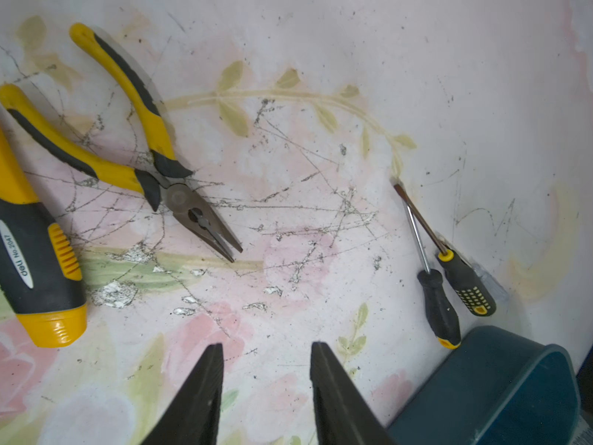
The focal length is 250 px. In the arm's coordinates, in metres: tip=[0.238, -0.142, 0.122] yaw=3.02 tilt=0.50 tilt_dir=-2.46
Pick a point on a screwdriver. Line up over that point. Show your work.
Screwdriver: at (463, 279)
Where the gripper would land: (218, 270)
Offset right in the image ≈ 0.250 m
Offset up in the image ≈ -0.030 m
Image right, in the arm's axes = (cos(yaw), sin(yaw)) = (cos(3.02), sin(3.02)) = (-0.993, 0.121)
Image up, in the arm's axes = (-sin(yaw), cos(yaw)) = (-0.121, -0.993)
Move = offset right * image right + offset up * image up = 0.250 * (-0.993, 0.121) + (-0.030) * (-0.121, -0.993) = (-0.245, 0.060) m
Goal = tip + move = (0.238, -0.142) + (-0.245, 0.060) = (-0.007, -0.082) m
Distance to move = sqrt((-0.245)^2 + 0.060^2) = 0.252 m
Lined up before the move (within 0.02 m)? 0.252 >= 0.02, so no
